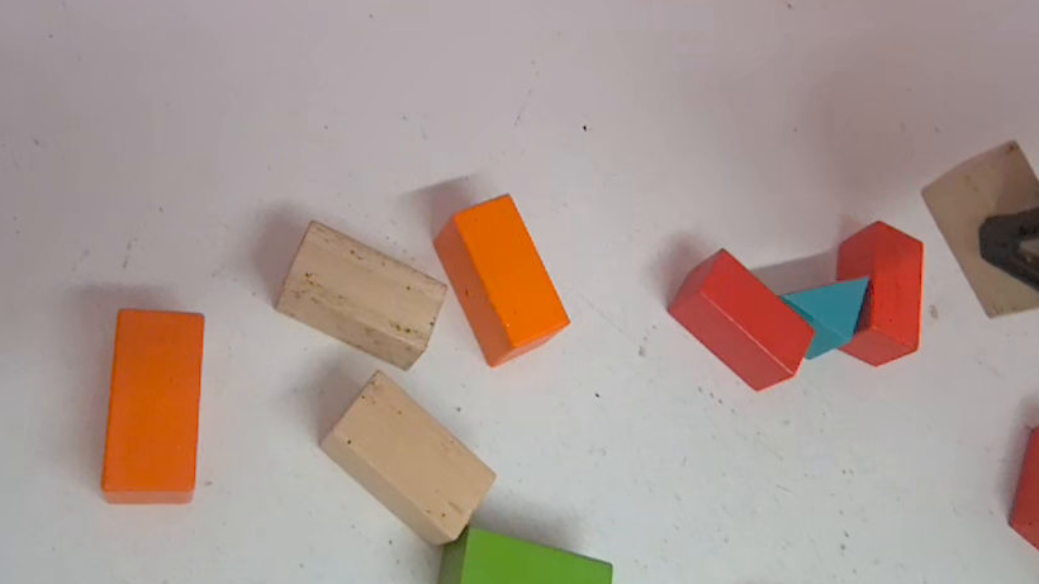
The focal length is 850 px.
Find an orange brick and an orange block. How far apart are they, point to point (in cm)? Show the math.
Orange brick: pixel (508, 295), depth ≈ 35.4 cm
Orange block: pixel (153, 395), depth ≈ 29.1 cm
Gap in the image plane ≈ 12.8 cm
Depth gap = 35.4 - 29.1 = 6.3 cm
Distance = √(gap in the image plane² + depth gap²) = √(12.8² + 6.3²) = 14.3 cm
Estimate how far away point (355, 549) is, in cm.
32.5
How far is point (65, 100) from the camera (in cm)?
34.5
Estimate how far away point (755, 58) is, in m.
0.481
